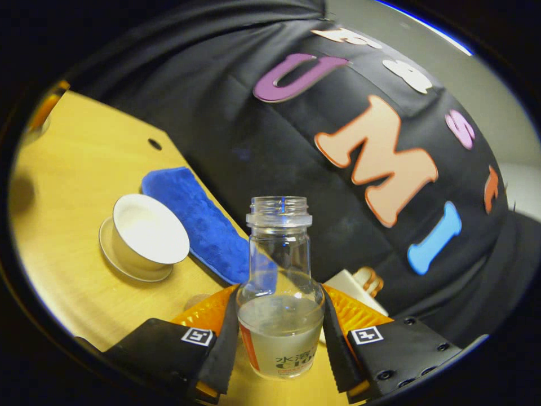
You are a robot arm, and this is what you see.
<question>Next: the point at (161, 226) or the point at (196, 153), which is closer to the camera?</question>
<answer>The point at (161, 226) is nearer the lens.</answer>
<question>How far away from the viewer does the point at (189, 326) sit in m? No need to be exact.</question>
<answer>About 0.07 m.</answer>
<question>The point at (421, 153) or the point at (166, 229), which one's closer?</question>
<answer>Going with the point at (166, 229).</answer>
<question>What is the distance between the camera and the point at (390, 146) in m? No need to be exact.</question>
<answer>Close to 0.43 m.</answer>
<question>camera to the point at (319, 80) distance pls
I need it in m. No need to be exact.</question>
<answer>Looks like 0.44 m.</answer>
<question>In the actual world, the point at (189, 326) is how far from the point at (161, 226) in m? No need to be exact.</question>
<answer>That's roughly 0.15 m.</answer>
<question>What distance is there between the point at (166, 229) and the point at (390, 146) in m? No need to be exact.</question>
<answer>The distance is about 0.58 m.</answer>
